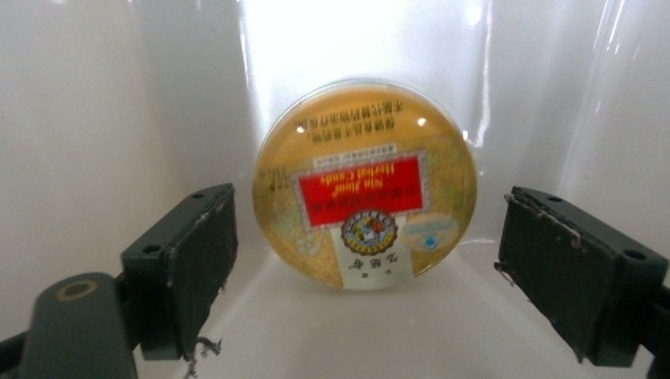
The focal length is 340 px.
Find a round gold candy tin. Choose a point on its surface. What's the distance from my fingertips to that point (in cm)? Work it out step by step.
Where the fingertips would meet: at (361, 209), depth ≈ 11.2 cm
Round gold candy tin: at (365, 177), depth ≈ 10.8 cm
Forward = object depth - fingertip depth = 10.8 - 11.2 = -0.4 cm
Right of the fingertips ≈ 0.1 cm
Down from the fingertips ≈ -1.0 cm
Total distance = sqrt(forward^2 + right^2 + down^2) = sqrt((-0.4)^2 + 0.1^2 + (-1.0)^2) = 1.1 cm
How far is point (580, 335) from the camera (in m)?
0.070
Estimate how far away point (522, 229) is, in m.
0.089
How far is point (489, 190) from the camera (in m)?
0.136
